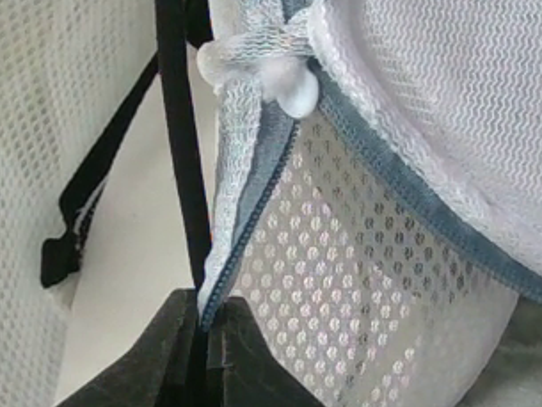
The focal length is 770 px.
Operator: Which of the surface at x=267, y=393 or the surface at x=349, y=102 is the shorter distance from the camera?
Robot: the surface at x=267, y=393
Operator: the depth at the surface at x=166, y=359? No need to be exact.
Robot: 11 cm
Operator: is the surface at x=180, y=375 behind the surface at x=230, y=224 depth-wise
Answer yes or no.
Robot: no
Operator: how far is the surface at x=180, y=375 from the surface at x=400, y=183 in real life
No need to be exact.
Robot: 5 cm
Operator: From the surface at x=230, y=224, how far is the surface at x=413, y=102? No need to be exact.
Robot: 4 cm
Operator: What's the distance from my viewpoint to the surface at x=413, y=102? No need to be exact.
Robot: 12 cm
Operator: Tell me if the surface at x=400, y=183 is beyond 8 cm from the camera. Answer yes or no.
Robot: yes
Operator: From the surface at x=267, y=393, how far is the surface at x=166, y=359? No need to be exact.
Robot: 2 cm
